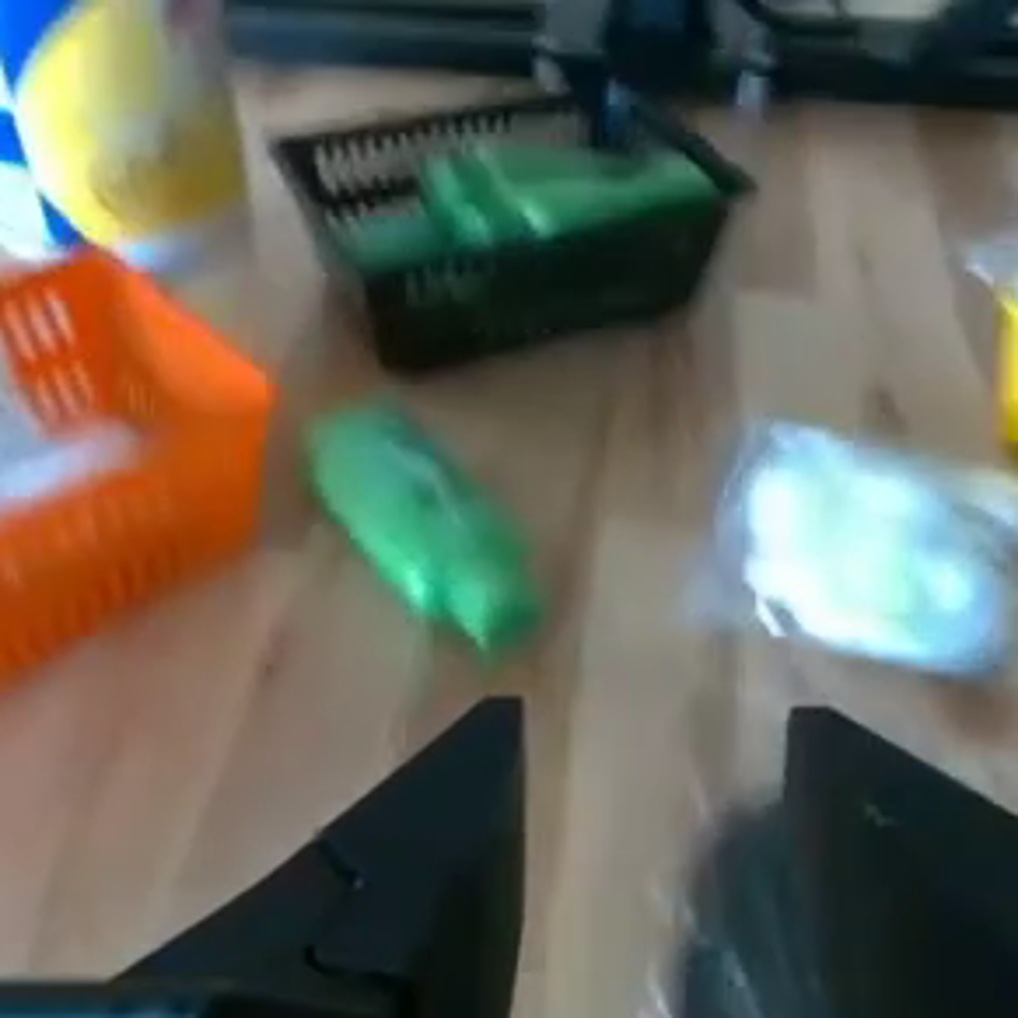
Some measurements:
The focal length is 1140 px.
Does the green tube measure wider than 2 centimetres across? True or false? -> true
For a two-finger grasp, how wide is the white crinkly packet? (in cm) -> 8.7 centimetres
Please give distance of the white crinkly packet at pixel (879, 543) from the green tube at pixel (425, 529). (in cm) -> 12.7 centimetres
